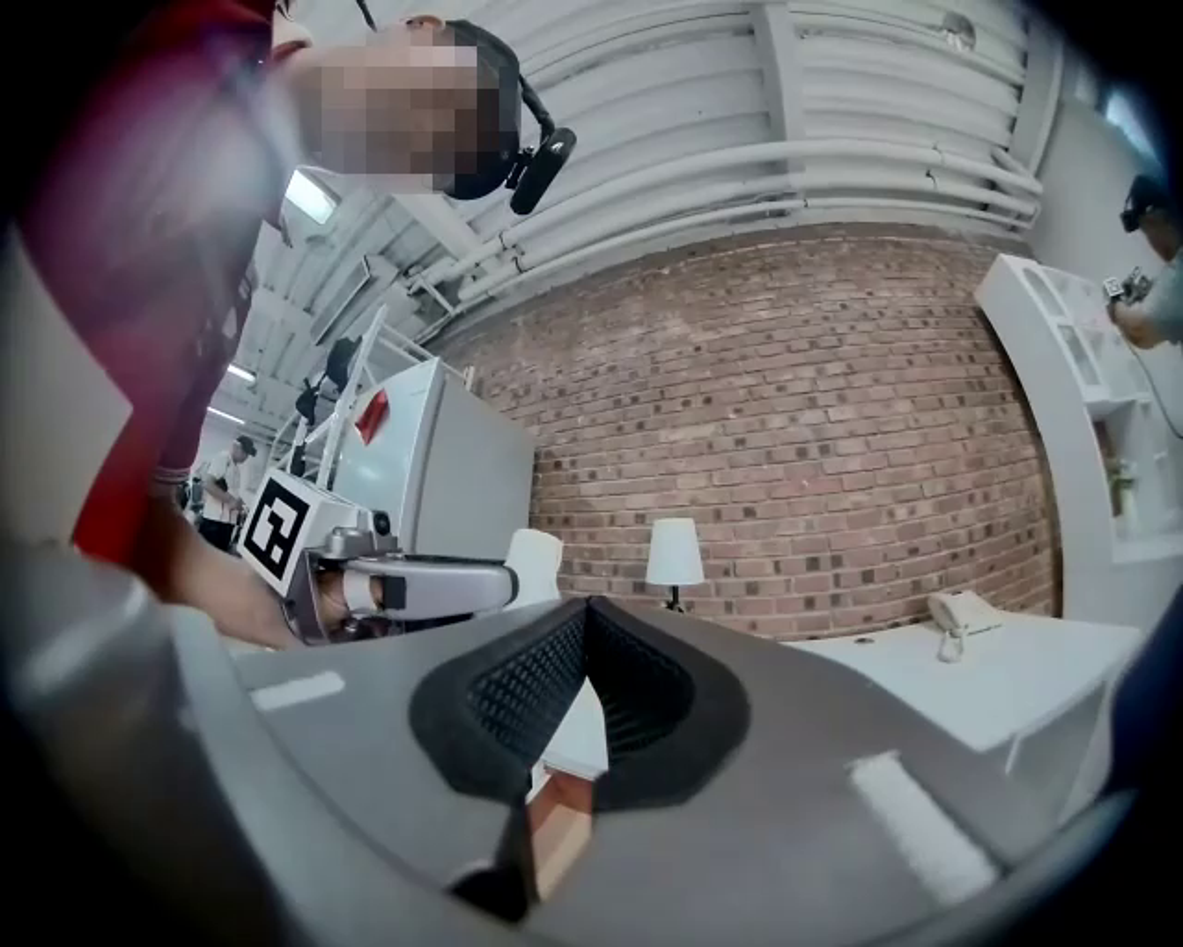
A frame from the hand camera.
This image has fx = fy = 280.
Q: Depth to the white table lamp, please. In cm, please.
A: 70.9
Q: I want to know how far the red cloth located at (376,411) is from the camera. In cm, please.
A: 72.1
